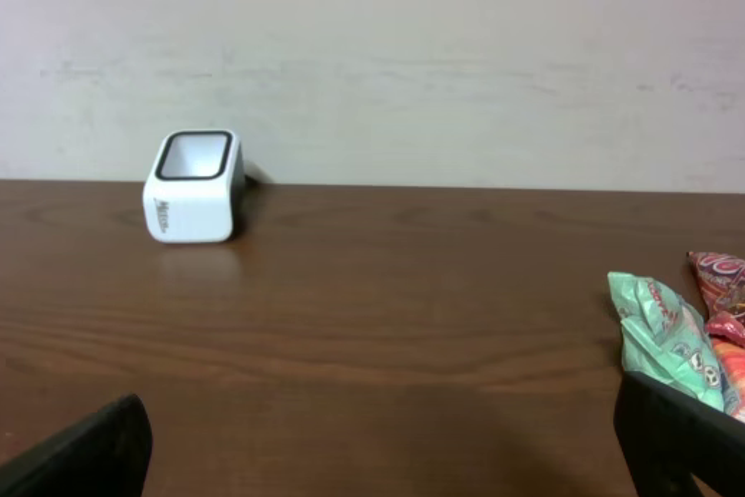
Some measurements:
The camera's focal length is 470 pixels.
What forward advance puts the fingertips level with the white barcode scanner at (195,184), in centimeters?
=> 37.0 centimeters
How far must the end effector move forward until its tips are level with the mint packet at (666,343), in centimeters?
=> 17.4 centimeters
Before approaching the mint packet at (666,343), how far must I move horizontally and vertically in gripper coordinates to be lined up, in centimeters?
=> right 18.9 centimeters, down 10.1 centimeters
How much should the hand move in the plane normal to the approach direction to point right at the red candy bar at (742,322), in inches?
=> right 10.2 inches, down 4.1 inches
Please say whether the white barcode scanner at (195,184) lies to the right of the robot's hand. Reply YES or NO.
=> NO
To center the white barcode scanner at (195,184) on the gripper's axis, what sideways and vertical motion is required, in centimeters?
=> left 17.2 centimeters, down 5.3 centimeters
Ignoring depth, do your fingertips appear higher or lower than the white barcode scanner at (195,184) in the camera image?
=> lower
